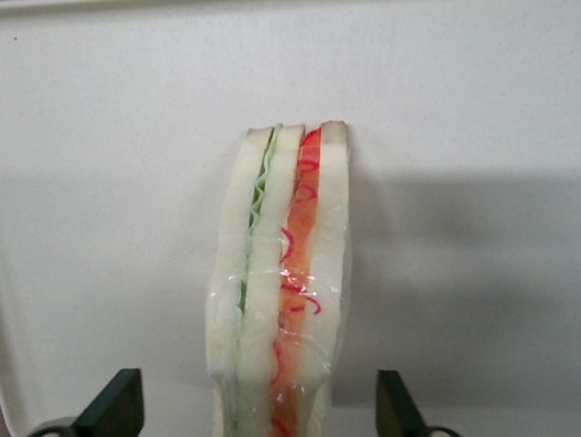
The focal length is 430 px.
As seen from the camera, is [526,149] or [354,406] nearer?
[526,149]

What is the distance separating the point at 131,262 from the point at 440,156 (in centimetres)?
16.7

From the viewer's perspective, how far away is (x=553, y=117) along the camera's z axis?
0.602 ft

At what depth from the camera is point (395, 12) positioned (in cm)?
18.4

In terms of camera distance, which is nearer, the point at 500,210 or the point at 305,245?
the point at 305,245

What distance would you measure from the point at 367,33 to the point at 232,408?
0.16 meters

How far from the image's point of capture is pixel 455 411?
22.5cm

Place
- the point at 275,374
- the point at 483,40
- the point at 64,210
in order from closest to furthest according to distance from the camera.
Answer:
the point at 275,374 → the point at 483,40 → the point at 64,210

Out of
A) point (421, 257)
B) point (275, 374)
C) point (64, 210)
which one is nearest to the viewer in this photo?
point (275, 374)

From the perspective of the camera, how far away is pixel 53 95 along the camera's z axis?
0.711ft

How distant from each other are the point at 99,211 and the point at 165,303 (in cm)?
6.0

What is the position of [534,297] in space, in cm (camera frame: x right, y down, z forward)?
(11.8, 3.8, 20.3)

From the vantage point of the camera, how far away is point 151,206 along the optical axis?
0.731 feet

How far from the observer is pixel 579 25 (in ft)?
0.57

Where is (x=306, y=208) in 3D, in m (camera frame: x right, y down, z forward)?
(0.006, -0.004, 0.160)

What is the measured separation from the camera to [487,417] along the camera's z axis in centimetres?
22.3

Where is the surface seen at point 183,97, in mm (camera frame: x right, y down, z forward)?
(-51, -57, 206)

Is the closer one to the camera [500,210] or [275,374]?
[275,374]

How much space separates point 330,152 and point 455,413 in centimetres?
15.8

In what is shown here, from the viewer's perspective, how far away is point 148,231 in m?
0.23

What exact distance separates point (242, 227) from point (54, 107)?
5.14 inches

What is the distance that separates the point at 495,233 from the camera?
199 millimetres

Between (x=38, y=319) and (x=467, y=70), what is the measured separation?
0.27 metres
